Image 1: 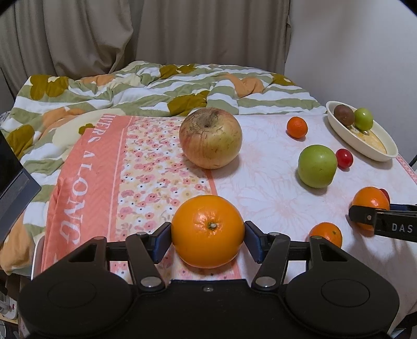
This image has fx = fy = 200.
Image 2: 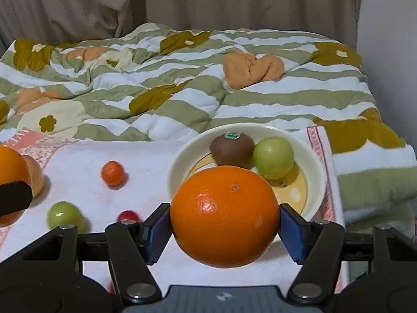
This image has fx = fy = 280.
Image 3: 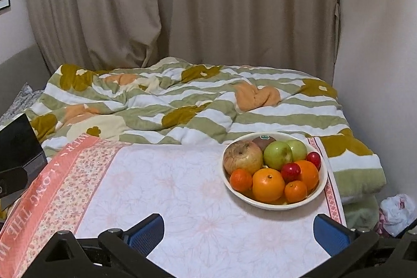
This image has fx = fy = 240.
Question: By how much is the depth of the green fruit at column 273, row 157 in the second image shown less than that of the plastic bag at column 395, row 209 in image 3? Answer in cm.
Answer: 33.3 centimeters

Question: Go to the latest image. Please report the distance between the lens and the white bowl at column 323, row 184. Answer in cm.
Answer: 38.8 centimeters

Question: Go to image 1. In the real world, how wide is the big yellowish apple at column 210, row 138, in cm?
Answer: 6.9 centimeters

